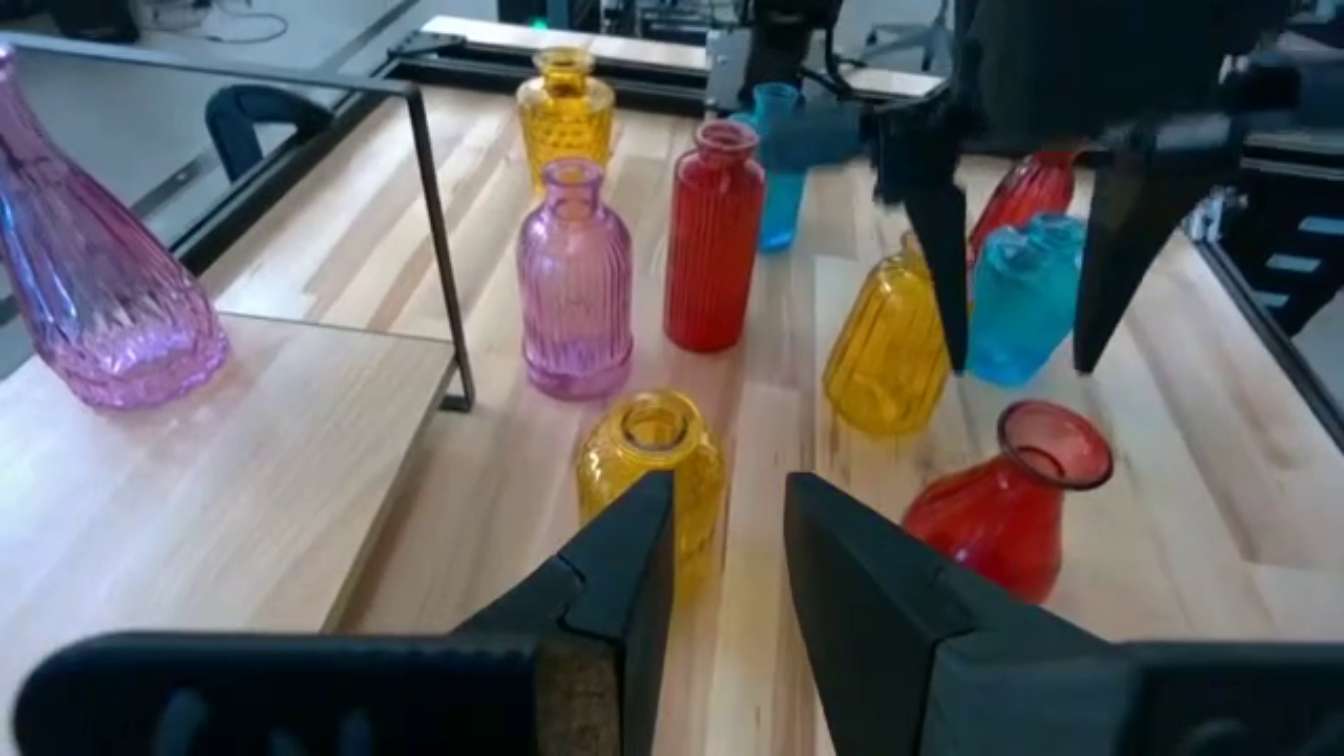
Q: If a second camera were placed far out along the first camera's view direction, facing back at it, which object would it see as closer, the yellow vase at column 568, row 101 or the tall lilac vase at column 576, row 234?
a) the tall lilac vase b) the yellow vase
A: b) the yellow vase
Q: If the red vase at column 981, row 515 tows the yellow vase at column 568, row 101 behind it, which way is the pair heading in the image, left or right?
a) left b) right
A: b) right
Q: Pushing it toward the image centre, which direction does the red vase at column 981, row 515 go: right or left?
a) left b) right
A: a) left
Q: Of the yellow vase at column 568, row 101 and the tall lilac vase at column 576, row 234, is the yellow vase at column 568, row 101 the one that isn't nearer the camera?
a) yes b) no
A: a) yes
